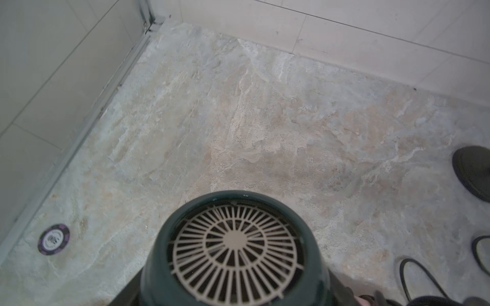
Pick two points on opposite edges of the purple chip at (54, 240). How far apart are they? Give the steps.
Actual span ≈ 4.0 cm
Edge pixels: (44, 230), (63, 249)
Span in the image = sqrt((63 - 44)^2 + (249 - 230)^2) = 27 px
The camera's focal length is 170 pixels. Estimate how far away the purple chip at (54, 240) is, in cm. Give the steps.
Depth = focal length * actual span / span in the image = 170 * 4.0 / 27 = 25.2 cm
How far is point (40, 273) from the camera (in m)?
0.231
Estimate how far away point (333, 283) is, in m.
0.066
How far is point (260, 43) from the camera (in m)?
0.433
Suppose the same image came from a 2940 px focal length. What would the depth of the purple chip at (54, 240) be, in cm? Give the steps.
Depth = focal length * actual span / span in the image = 2940 * 4.0 / 27 = 435.6 cm
